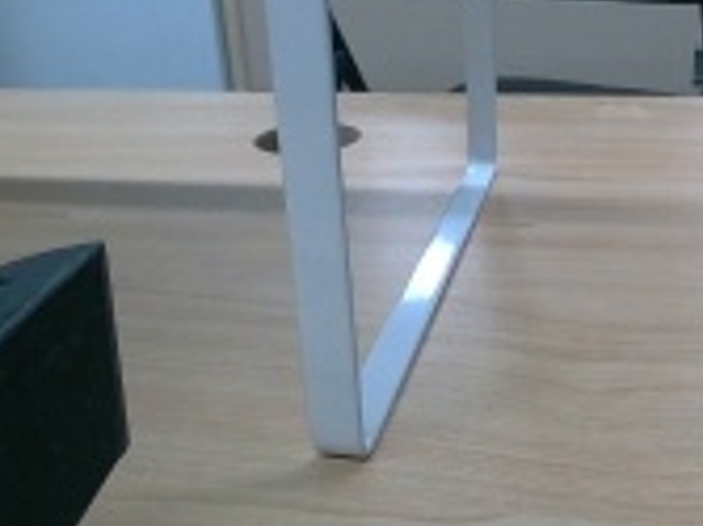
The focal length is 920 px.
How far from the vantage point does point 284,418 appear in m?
0.324

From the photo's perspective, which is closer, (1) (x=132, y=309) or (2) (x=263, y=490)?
(2) (x=263, y=490)

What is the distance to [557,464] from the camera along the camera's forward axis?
0.943 feet

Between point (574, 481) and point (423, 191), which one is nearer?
point (574, 481)

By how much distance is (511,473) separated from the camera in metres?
0.285

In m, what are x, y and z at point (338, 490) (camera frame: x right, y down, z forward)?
(-0.003, 0.069, 0.287)

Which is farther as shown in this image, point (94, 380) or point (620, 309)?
point (620, 309)

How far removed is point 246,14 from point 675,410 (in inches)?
66.53

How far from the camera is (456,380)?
0.337 metres

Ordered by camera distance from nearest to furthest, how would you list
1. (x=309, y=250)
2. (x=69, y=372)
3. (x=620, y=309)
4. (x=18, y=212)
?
(x=69, y=372) → (x=309, y=250) → (x=620, y=309) → (x=18, y=212)

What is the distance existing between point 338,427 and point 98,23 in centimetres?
178.2

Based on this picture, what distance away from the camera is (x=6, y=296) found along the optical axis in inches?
3.14

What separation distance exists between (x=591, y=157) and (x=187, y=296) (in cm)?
27.6

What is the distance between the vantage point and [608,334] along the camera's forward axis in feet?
1.178

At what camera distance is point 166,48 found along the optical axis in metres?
1.914

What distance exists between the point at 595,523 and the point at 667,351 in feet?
0.350

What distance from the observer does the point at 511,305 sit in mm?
388

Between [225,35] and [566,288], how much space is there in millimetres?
1608

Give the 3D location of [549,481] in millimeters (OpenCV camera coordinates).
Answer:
(62, 68, 281)

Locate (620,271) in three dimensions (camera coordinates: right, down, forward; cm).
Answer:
(12.4, 0.4, 40.8)

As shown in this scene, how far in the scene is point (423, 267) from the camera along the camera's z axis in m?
0.408

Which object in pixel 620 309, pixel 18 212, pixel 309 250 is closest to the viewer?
pixel 309 250

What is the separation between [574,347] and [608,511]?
97mm
